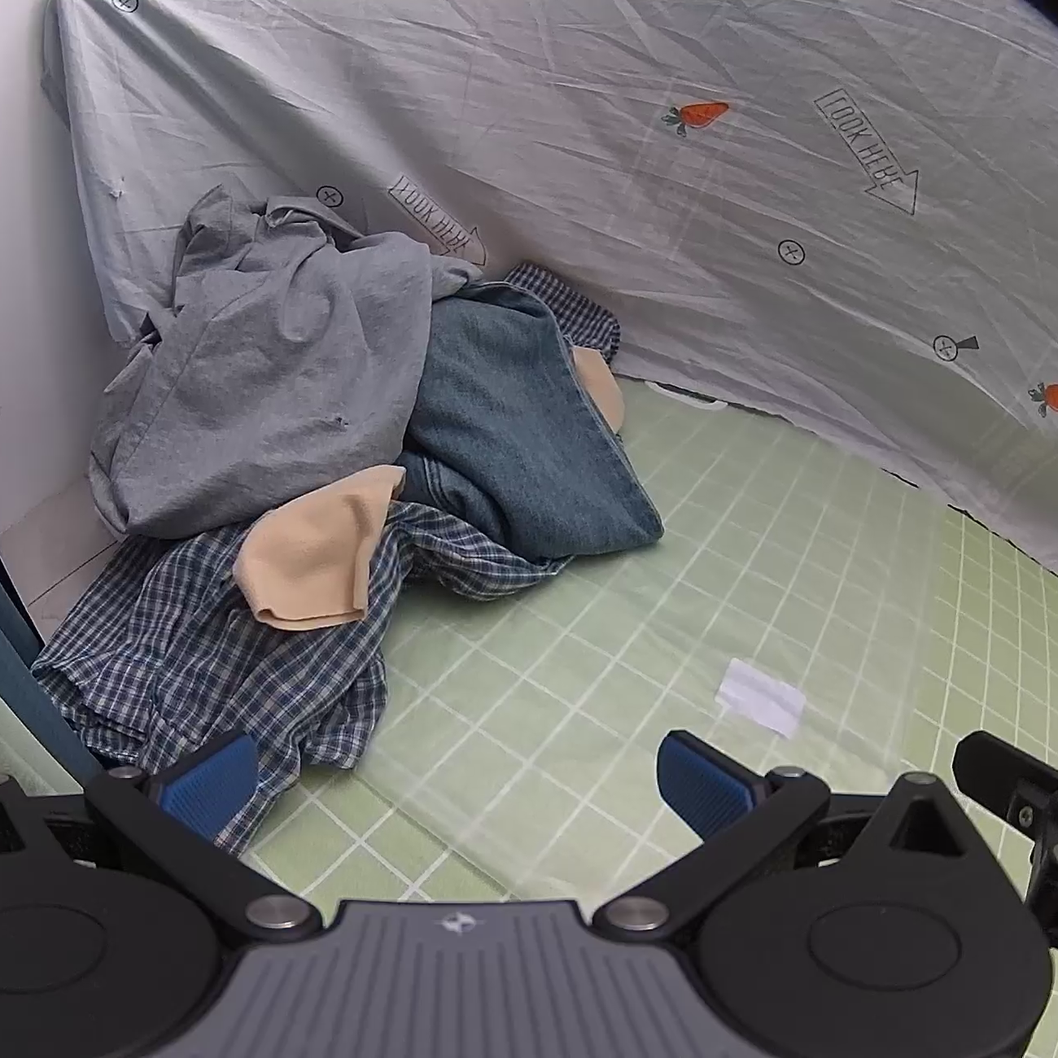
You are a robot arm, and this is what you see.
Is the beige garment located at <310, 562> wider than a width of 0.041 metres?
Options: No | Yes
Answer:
Yes
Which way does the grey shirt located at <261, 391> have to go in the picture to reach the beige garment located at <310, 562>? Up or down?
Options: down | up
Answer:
down
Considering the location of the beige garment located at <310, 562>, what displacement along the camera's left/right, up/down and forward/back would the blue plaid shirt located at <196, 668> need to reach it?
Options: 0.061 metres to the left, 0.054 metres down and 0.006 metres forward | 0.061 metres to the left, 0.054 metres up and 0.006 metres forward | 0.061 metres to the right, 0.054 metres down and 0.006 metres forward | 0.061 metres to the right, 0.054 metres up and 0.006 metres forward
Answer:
0.061 metres to the right, 0.054 metres up and 0.006 metres forward
